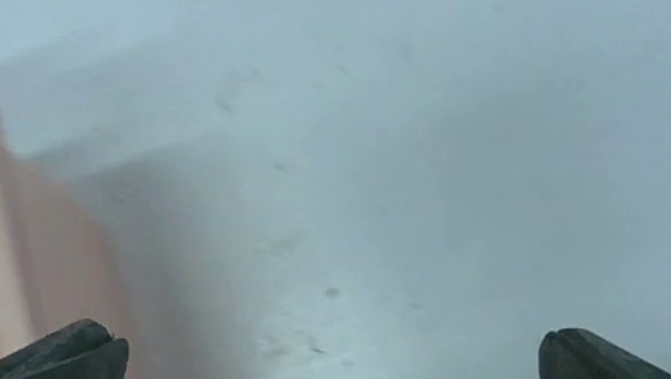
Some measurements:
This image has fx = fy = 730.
(1) Work out how far the surface at 132,53 is from the surface at 641,219. (Unit: inches) A rough figure will do.
Solution: 11 in.
(2) I'm trying to figure out if the surface at 602,366 or the surface at 641,219 is closer to the camera. Which?
Solution: The surface at 602,366.
(3) From this vantage point, how far off is the surface at 614,240? (Unit: inches) A rough figure will do.
Solution: 14 in.
